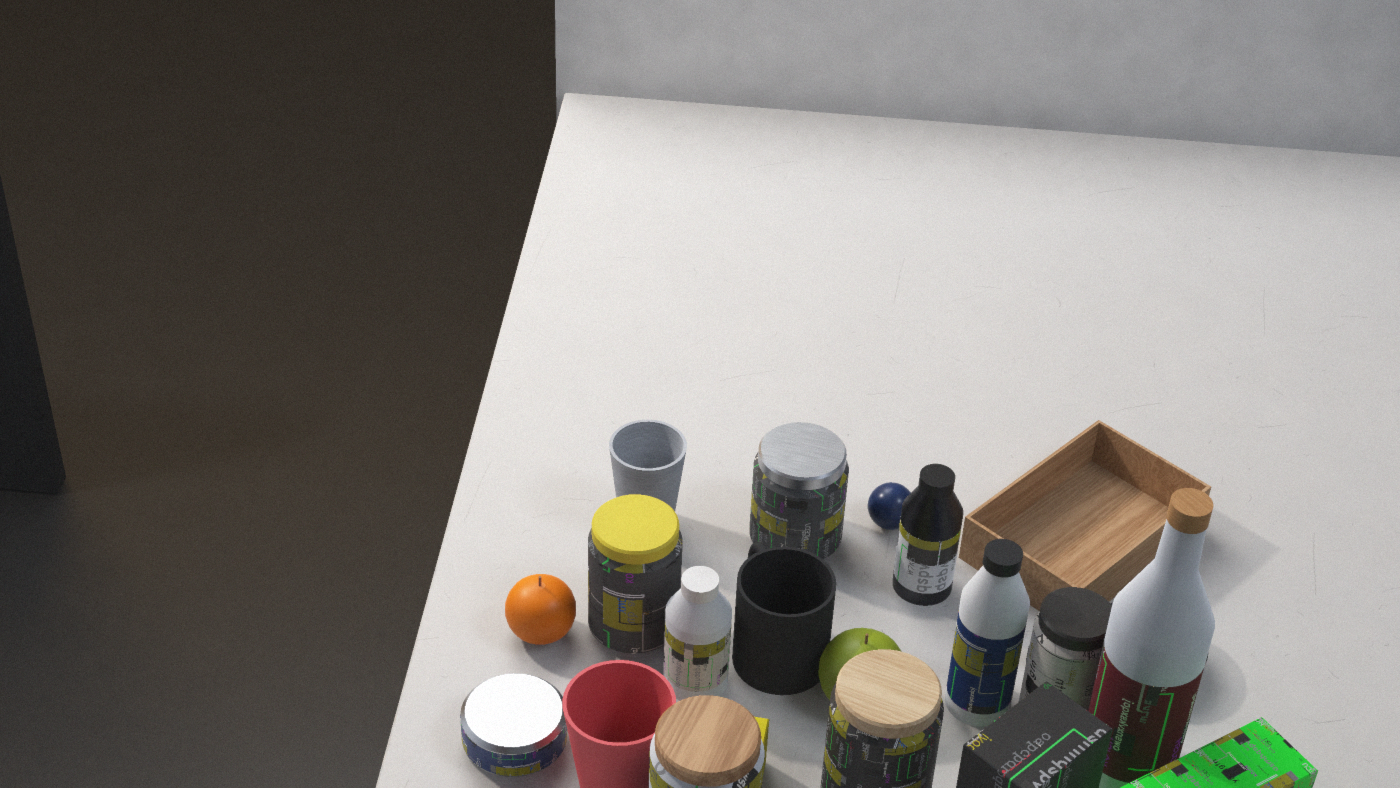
Prompt: how far away is the jar at (799, 489) from the camera in this shot
a) 1.77 m
b) 2.76 m
c) 1.13 m
d) 0.73 m
Response: a)

Prompt: So how far away from us is the bottle at (928, 538) in this picture?
a) 3.23 m
b) 6.00 m
c) 1.74 m
Response: c)

Prompt: For this image, determine the depth of the spot at (544, 761).
a) 0.17 m
b) 1.63 m
c) 0.37 m
d) 0.77 m
Response: b)

Prompt: From where this photo was taken, how far away is the spot at (690, 434)?
a) 1.12 m
b) 1.96 m
c) 3.42 m
d) 5.97 m
Response: b)

Prompt: The ball at (887, 504) is less than 0.8 m from camera, true?
a) Yes
b) No
Response: b)

Prompt: Which sits further from the lens, the spot at (195, 406) or the spot at (872, 363)?
a) the spot at (195, 406)
b) the spot at (872, 363)
Response: a)

Prompt: How far away from the viewer does the spot at (633, 474) sit?
a) 2.94 m
b) 8.01 m
c) 1.78 m
d) 4.85 m
Response: c)

